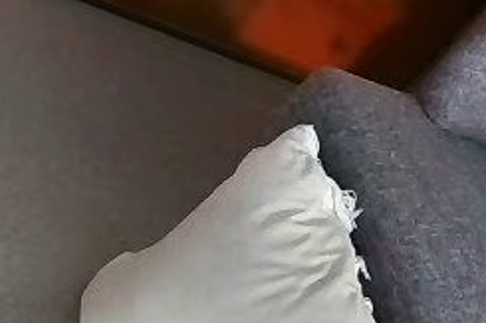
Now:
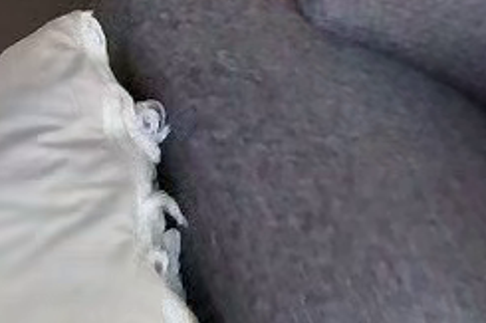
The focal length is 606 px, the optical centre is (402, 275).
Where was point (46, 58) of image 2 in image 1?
[289, 160]
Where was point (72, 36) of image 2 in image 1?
[302, 144]
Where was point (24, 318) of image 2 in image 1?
out of view
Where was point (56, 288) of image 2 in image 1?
out of view
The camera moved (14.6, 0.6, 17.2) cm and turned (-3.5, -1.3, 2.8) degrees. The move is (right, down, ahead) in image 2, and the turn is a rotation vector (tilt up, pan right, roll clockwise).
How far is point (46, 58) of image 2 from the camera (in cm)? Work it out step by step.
Match in image 1: (289, 160)
Lens distortion: small
Without the rotation = (289, 160) rotated by (3.5, 1.3, -2.8) degrees = (295, 127)
Parallax in x = 295 - 46 = 249 px
Pixels from centre = 295 - 402 = -107 px
Depth = (focal length * move right - pixels from centre * move ahead) / parallax = (606 * 14.6 - (-107) * 17.2) / 249 = (8847.6 - (-1840.4)) / 249 = 10688 / 249 = 42.9 cm
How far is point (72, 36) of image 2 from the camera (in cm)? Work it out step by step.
Match in image 1: (302, 144)
Lens distortion: small
Without the rotation = (302, 144) rotated by (3.5, 1.3, -2.8) degrees = (307, 110)
Parallax in x = 307 - 72 = 235 px
Pixels from centre = 307 - 402 = -95 px
Depth = (focal length * move right - pixels from centre * move ahead) / parallax = (606 * 14.6 - (-95) * 17.2) / 235 = (8847.6 - (-1634)) / 235 = 10481.6 / 235 = 44.6 cm
